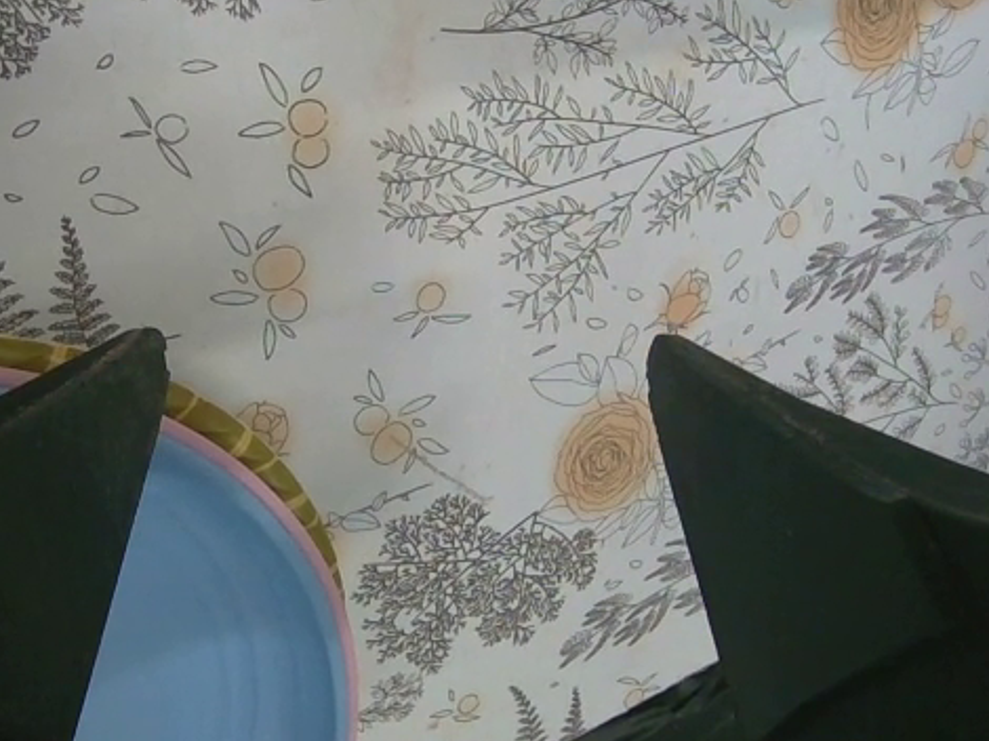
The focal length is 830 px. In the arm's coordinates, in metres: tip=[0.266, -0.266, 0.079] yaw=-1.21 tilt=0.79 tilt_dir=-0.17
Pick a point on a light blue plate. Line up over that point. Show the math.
Light blue plate: at (221, 641)
Where the gripper would land: (295, 278)
Offset right in the picture ≈ -0.028 m
Offset up in the picture ≈ -0.079 m
Picture right, in the arm's axes = (cos(yaw), sin(yaw)) = (cos(-1.21), sin(-1.21)) = (0.353, -0.936)
Picture up, in the arm's axes = (-sin(yaw), cos(yaw)) = (0.936, 0.353)
Move = offset right · picture right + offset up · picture up = -0.028 · (0.353, -0.936) + (-0.079) · (0.936, 0.353) = (-0.084, -0.002) m
Goal = tip + move = (0.266, -0.266) + (-0.084, -0.002) = (0.182, -0.268) m
Distance to move = √((-0.084)² + (-0.002)²) = 0.084 m
Lined up before the move (within 0.02 m)? 0.084 ≥ 0.02, so no
